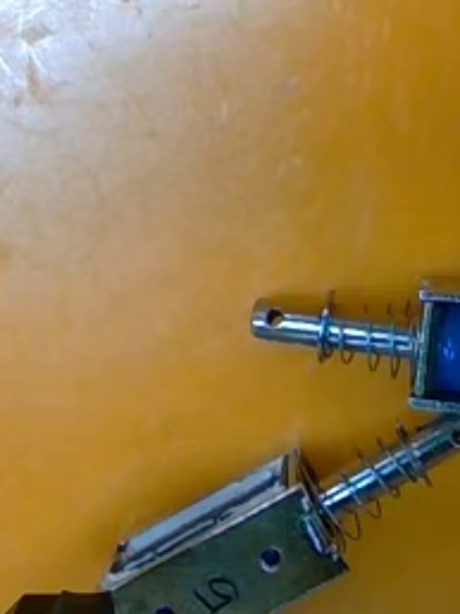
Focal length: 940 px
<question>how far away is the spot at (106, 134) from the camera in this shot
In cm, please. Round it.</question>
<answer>13cm</answer>
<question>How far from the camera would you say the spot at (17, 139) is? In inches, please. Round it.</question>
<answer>5in</answer>
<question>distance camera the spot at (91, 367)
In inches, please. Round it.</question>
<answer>5in</answer>
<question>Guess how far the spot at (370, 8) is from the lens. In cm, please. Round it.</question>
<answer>12cm</answer>
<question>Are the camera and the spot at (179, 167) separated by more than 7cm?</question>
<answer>yes</answer>
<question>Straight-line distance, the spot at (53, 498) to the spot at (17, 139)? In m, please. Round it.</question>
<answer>0.05m</answer>
